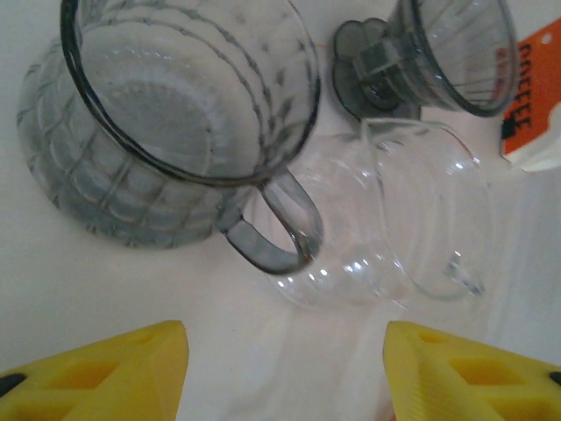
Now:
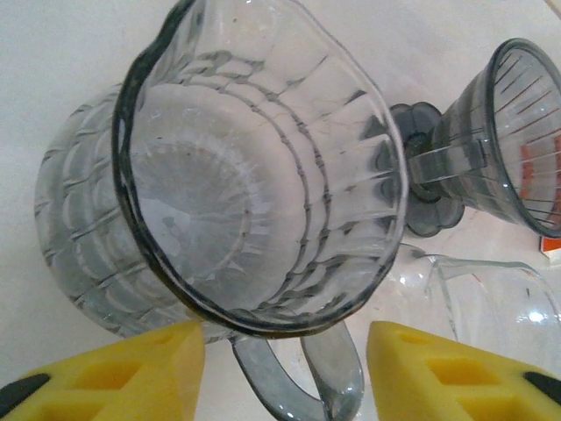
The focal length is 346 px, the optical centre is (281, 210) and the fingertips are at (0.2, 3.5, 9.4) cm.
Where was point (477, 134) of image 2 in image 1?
[408, 30]
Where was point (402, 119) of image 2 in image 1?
[356, 37]
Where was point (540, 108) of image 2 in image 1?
[474, 3]
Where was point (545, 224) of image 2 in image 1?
[484, 108]
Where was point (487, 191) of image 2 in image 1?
[424, 81]
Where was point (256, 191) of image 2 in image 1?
[211, 110]
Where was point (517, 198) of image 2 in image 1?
[447, 80]
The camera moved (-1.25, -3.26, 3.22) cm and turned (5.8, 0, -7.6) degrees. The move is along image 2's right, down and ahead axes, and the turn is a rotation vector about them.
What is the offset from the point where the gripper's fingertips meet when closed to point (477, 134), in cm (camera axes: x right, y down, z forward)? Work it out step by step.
Same point in image 1: (408, 30)
Lens distortion: small
Corrected for the turn = (408, 30) rotated by (-5.8, 0, 7.6) degrees = (422, 90)
Shift in x = 422 - 477 = -55 px
Pixels from centre = 422 - 281 = 141 px
Depth = (focal length * move right - pixels from centre * move ahead) / shift = (346 * (-1.25) - 141 * 3.22) / (-55) = (-432.5 - 454.02) / (-55) = -886.52 / (-55) = 16.1 cm
Right of the camera = (x - centre x) * depth / focal length = (477 - 281) * 16.1 / 346 = 9.1 cm
Down from the camera = (y - centre y) * depth / focal length = (134 - 210) * 16.1 / 346 = -3.5 cm
From the fingertips = (right, down, depth) - fingertips = (9.1, -3.5, 16.1) - (0.2, 3.5, 9.4) = (8.9, -7.0, 6.7) cm
Between the fingers? no
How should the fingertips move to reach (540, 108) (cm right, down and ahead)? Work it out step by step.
Same point in image 1: (474, 3)
Lens distortion: small
Corrected for the turn = (474, 3) rotated by (-5.8, 0, 7.6) degrees = (487, 73)
Shift in x = 487 - 540 = -53 px
Pixels from centre = 487 - 281 = 206 px
Depth = (focal length * move right - pixels from centre * move ahead) / shift = (346 * (-1.25) - 206 * 3.22) / (-53) = (-432.5 - 663.32) / (-53) = -1095.82 / (-53) = 20.7 cm
Right of the camera ~ 15.7 cm
Down from the camera ~ -6.2 cm
From the fingertips = (right, down, depth) - fingertips = (15.7, -6.2, 20.7) - (0.2, 3.5, 9.4) = (15.5, -9.7, 11.3) cm
Between the fingers? no
